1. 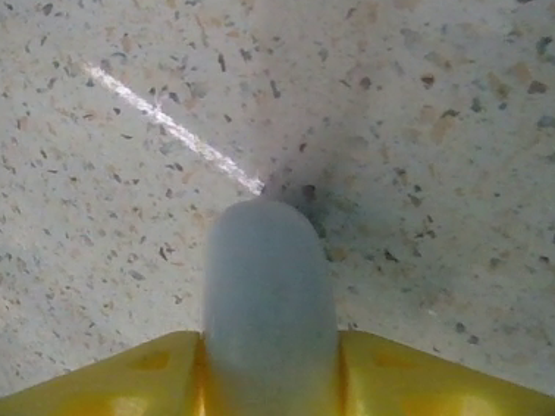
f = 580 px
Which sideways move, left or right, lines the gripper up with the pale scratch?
left
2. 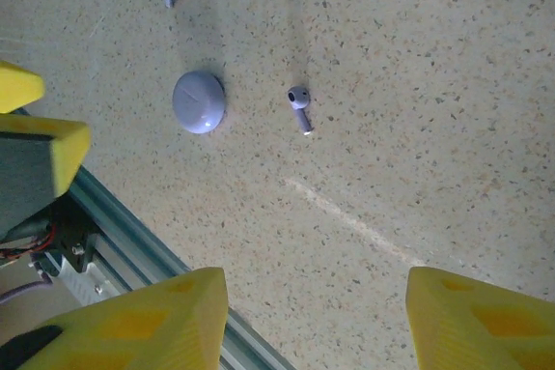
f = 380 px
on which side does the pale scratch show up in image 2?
right
